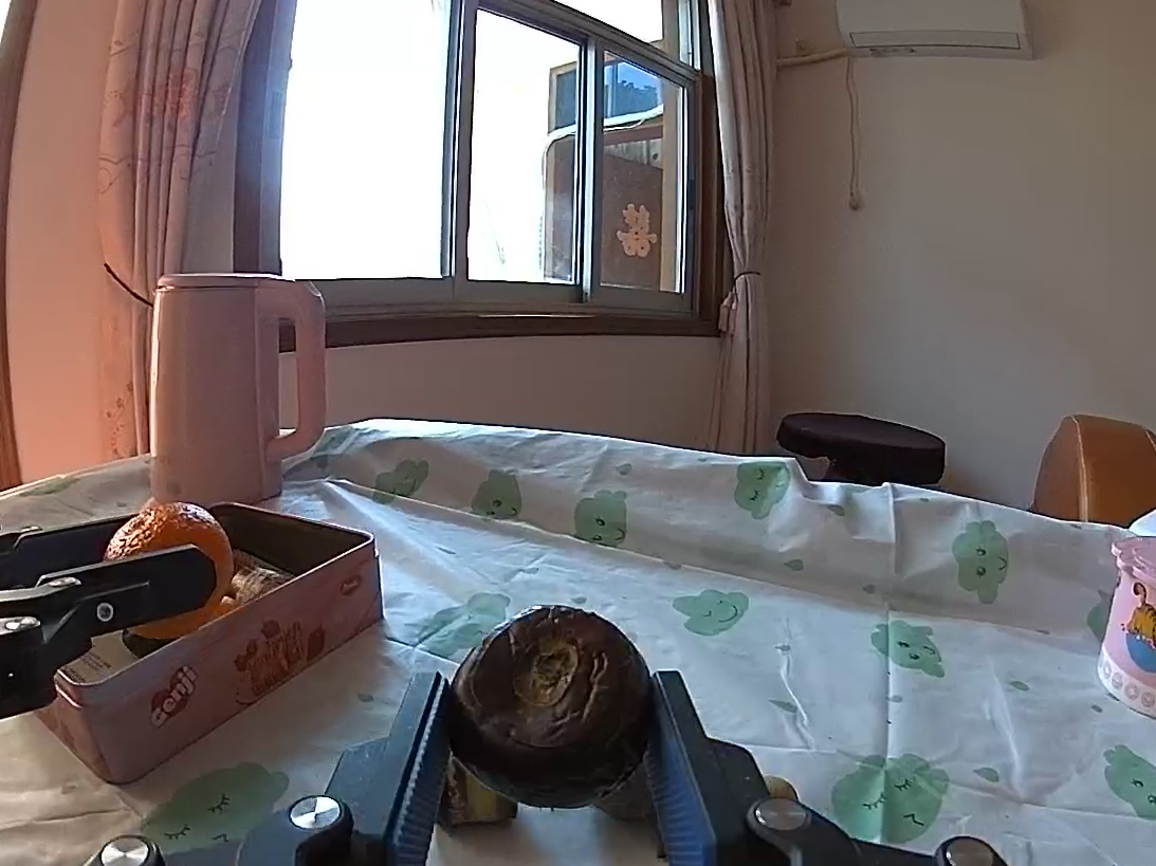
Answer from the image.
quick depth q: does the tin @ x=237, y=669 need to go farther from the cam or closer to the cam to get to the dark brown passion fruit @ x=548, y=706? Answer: closer
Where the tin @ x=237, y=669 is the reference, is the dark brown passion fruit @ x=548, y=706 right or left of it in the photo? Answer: right
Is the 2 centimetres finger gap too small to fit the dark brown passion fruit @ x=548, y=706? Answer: yep
